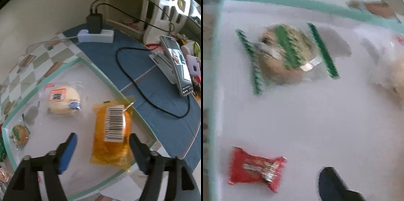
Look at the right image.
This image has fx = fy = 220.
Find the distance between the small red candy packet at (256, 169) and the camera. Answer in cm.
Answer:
15.8 cm
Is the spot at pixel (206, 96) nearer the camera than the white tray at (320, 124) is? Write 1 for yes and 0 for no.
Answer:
1
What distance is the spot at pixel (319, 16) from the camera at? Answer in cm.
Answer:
23.1 cm
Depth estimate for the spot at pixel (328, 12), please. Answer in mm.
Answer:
229 mm
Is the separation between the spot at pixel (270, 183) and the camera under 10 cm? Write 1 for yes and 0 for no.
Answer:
0
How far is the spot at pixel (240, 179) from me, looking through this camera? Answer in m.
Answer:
0.153 m
